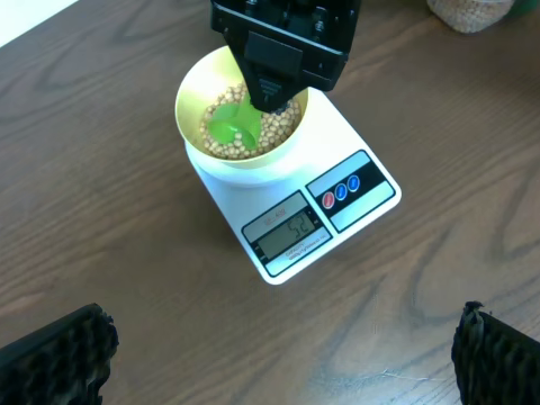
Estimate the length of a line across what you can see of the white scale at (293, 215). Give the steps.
Real size ≈ 15.1 cm
Edges: (227, 219), (357, 132)
Size in the image = √((357 - 227)² + (219 - 132)²) = 156 px
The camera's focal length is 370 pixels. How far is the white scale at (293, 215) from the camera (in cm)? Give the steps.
Depth = focal length × real size / size in the image = 370 × 15.1 / 156 = 35.8 cm
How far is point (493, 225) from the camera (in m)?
0.335
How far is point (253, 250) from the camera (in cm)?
33.4
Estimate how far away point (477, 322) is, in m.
0.087
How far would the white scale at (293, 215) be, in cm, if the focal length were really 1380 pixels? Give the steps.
Depth = focal length × real size / size in the image = 1380 × 15.1 / 156 = 133.6 cm
